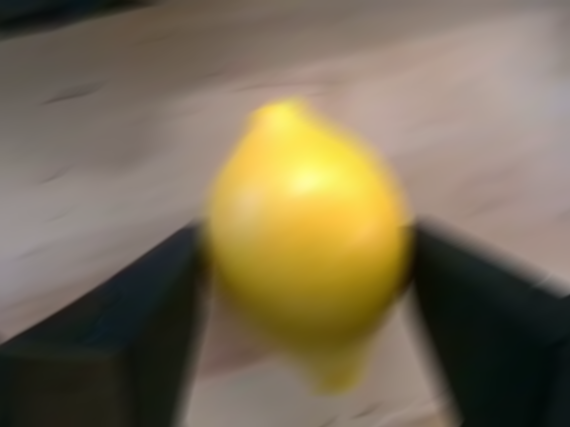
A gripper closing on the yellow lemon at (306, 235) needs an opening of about 4.2 cm.
